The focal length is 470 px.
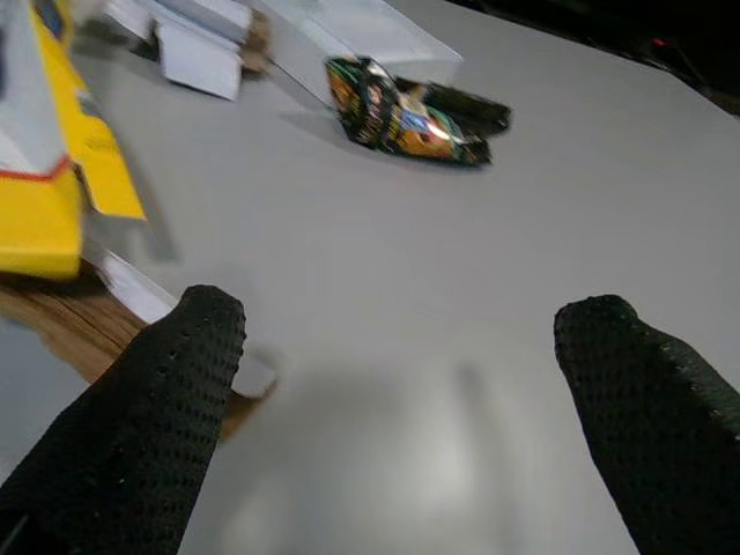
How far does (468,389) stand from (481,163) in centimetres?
17.9

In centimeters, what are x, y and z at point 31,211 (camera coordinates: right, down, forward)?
(-9.4, -1.8, 13.0)

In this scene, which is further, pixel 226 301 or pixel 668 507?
pixel 226 301

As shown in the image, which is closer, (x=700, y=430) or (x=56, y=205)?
(x=700, y=430)

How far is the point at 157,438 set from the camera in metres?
0.064

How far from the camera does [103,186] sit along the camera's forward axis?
0.142 metres

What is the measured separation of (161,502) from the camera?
6.5 cm

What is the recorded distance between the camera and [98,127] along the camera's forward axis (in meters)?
0.158

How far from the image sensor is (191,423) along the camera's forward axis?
73mm

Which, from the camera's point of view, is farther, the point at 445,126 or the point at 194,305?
the point at 445,126

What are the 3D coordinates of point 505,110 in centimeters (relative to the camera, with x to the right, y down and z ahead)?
(8.7, -10.5, 30.1)

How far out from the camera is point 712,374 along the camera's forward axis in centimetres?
6.8

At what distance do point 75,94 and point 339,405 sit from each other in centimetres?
14.0

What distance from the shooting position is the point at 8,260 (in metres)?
0.120

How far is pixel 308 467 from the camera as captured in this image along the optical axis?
14.0 centimetres

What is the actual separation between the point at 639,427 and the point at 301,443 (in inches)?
3.91

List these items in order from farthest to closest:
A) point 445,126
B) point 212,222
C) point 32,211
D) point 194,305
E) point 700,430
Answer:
point 445,126 > point 212,222 > point 32,211 > point 194,305 > point 700,430

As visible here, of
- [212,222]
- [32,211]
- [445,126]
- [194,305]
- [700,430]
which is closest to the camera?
[700,430]

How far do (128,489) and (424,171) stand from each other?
0.837 feet

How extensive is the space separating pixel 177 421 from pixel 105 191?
10.0 cm

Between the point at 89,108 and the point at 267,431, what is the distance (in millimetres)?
126

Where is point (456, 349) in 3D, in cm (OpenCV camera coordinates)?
(3.5, 3.1, 19.2)

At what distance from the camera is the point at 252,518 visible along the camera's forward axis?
0.126 m
